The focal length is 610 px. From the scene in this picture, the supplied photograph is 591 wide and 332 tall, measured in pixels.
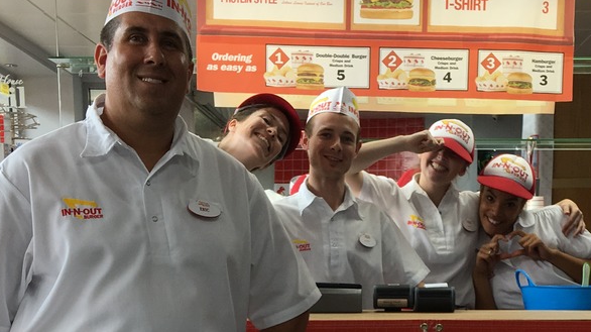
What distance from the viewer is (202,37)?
282 cm

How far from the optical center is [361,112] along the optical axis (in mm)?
2870

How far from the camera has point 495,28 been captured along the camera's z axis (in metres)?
2.82

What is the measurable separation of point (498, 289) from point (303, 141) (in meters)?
0.89

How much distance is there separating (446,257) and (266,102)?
896 mm

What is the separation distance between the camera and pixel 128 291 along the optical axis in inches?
42.3

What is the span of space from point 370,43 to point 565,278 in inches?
52.1

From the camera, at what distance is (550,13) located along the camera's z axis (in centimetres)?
283

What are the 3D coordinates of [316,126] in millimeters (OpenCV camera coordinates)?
(68, -129, 2002)

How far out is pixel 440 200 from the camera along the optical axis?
94.9 inches

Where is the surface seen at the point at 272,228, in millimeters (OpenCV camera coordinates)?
(-49, 136, 1330)

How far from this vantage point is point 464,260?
230cm

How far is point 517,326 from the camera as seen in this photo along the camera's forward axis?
1505 millimetres

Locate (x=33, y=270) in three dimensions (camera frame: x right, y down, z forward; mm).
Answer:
(-457, 184, 1086)

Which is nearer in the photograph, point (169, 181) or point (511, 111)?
point (169, 181)

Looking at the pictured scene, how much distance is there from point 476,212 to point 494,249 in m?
0.26

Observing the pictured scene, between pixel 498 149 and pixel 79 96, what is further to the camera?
pixel 79 96

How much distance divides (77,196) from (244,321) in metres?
0.42

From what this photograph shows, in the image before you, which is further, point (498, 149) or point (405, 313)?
point (498, 149)

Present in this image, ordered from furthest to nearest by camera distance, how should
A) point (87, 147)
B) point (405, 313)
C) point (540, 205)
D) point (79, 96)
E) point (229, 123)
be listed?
point (79, 96)
point (540, 205)
point (229, 123)
point (405, 313)
point (87, 147)

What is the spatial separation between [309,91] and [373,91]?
0.30 m

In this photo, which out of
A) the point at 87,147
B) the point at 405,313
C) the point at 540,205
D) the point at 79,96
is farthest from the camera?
the point at 79,96

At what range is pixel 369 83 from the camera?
282 cm
